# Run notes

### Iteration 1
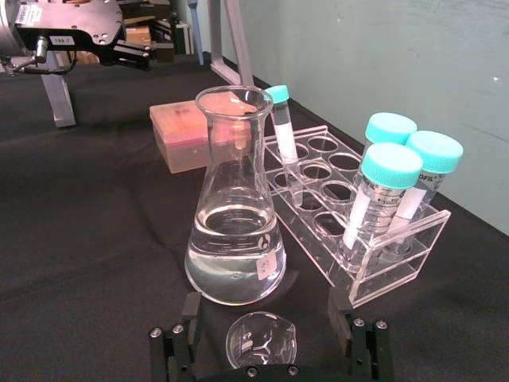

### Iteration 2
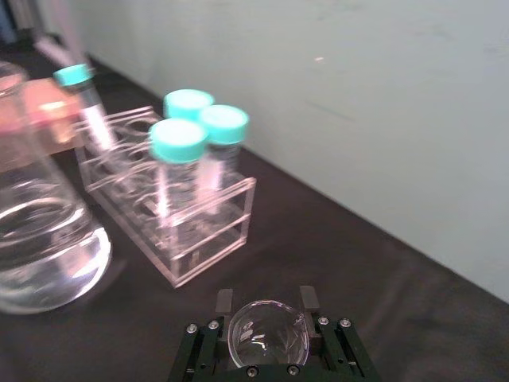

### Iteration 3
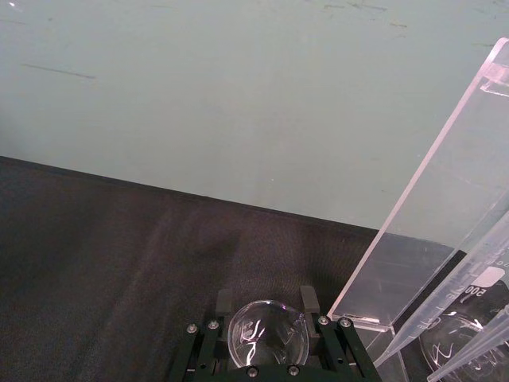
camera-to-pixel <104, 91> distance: 0.534m
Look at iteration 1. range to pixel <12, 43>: 0.305m
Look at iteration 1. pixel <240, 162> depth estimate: 0.191m
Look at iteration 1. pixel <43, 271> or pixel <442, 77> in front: Pixel <43, 271>
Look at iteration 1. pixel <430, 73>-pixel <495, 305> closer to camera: Pixel <495, 305>
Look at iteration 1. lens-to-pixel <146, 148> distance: 0.424m
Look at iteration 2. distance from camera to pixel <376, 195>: 0.641m
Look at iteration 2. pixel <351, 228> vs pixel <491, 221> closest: Pixel <351, 228>
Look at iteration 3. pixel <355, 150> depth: 0.564m
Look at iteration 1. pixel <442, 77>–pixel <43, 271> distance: 0.695m
